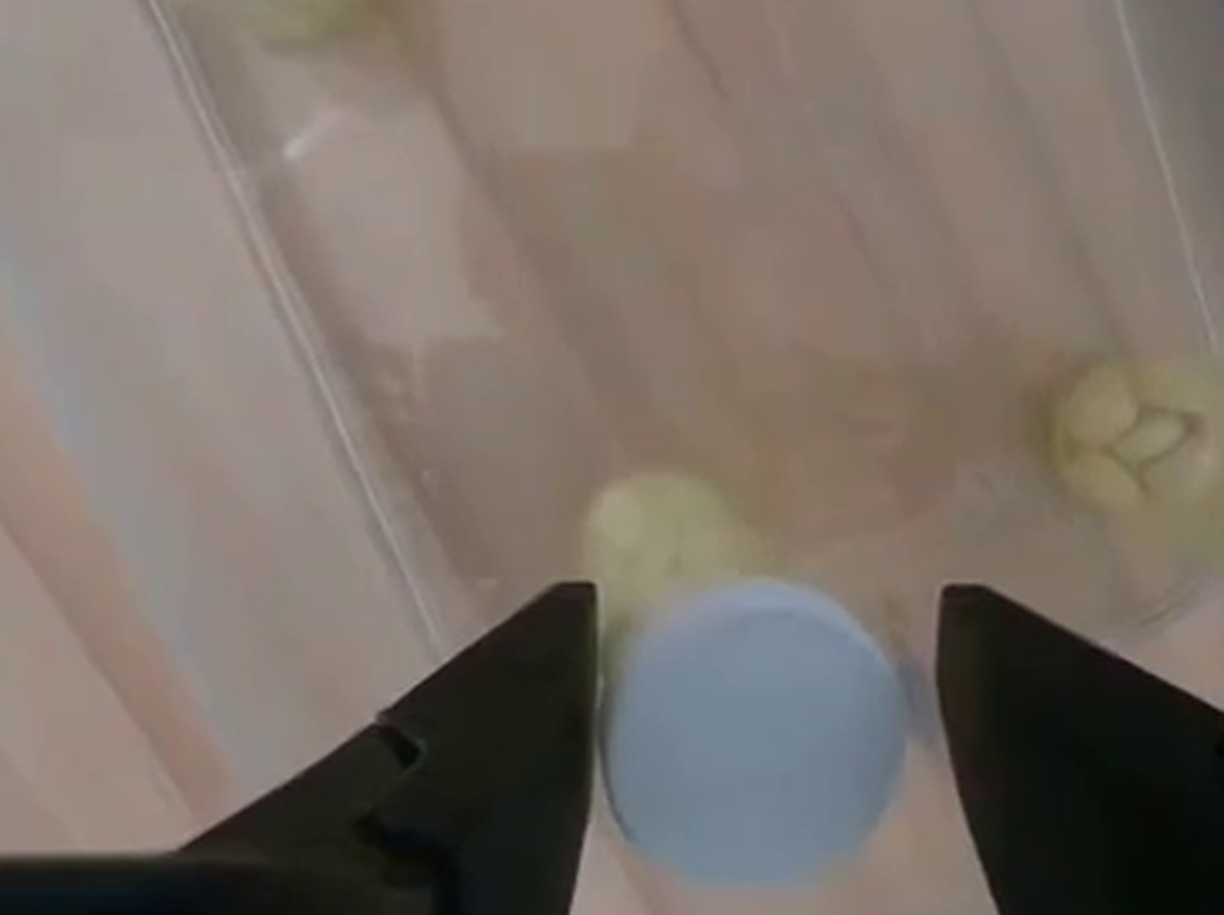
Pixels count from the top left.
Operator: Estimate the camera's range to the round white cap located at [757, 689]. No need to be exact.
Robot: Approx. 9 cm
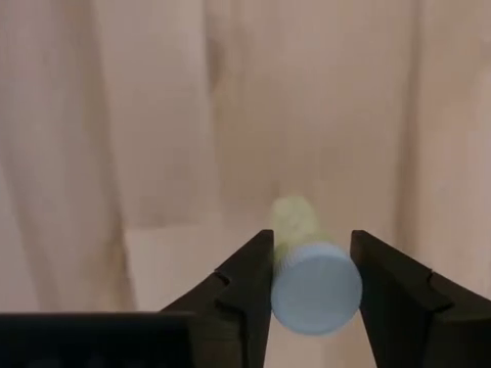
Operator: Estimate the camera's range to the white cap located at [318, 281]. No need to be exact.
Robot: Approx. 8 cm
